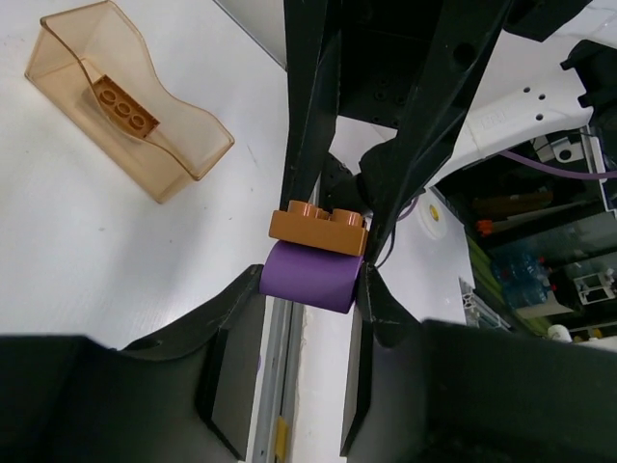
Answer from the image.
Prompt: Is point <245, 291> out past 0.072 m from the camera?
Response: yes

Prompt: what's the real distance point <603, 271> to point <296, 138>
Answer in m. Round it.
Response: 5.04

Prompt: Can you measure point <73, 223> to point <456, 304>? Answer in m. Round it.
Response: 0.75

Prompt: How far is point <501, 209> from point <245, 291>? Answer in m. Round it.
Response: 4.45

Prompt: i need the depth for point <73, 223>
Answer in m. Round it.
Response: 0.30

